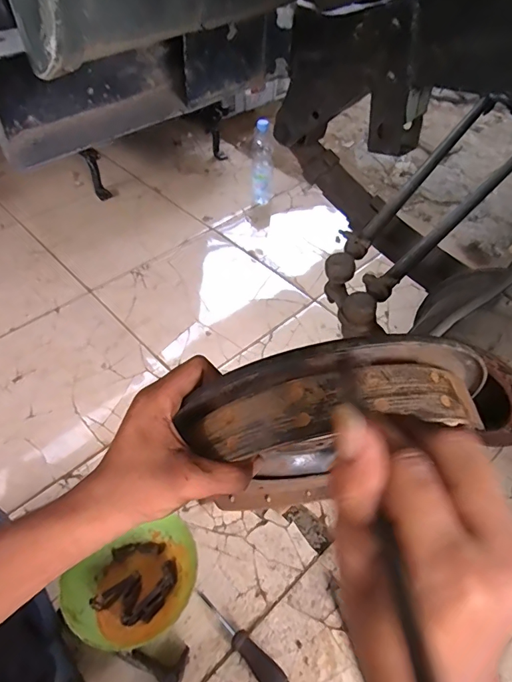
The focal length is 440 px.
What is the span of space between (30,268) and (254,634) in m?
0.932

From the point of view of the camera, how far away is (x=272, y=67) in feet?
2.172

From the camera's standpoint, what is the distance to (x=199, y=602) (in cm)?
65.6

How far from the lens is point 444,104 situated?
188.1cm

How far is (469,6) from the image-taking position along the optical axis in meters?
0.462

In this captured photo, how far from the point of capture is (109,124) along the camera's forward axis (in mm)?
513

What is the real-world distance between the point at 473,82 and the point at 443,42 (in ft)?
0.185

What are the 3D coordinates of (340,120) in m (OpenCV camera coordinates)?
(0.316, -0.820, 1.635)

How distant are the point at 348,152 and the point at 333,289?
115.9 cm

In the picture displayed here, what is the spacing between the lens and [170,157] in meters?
1.567

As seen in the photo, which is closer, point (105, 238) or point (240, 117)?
point (105, 238)

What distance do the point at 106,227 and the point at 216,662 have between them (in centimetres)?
103.3

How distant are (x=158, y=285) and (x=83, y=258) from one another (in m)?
0.207

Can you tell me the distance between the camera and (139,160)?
59.12 inches

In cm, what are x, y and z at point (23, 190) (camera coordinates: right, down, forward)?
(-67.3, -43.6, 127.2)

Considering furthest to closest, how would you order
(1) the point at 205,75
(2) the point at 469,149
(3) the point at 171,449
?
(2) the point at 469,149
(1) the point at 205,75
(3) the point at 171,449

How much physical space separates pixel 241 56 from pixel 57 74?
354mm

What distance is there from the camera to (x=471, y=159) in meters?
1.529

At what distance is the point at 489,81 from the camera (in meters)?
0.493

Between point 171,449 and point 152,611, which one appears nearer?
point 171,449

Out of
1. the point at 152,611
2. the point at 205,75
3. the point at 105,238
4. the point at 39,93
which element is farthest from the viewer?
the point at 105,238

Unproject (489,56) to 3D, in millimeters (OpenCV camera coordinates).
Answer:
(254, -309, 478)
